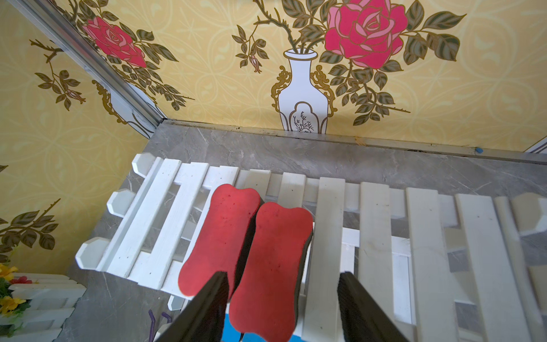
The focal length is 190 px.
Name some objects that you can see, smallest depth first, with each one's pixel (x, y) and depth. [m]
red bone-shaped cushion: [264, 303]; 0.105 m
white picket fence planter: [442, 267]; 0.115 m
red bone-shaped cushion: [223, 241]; 0.125 m

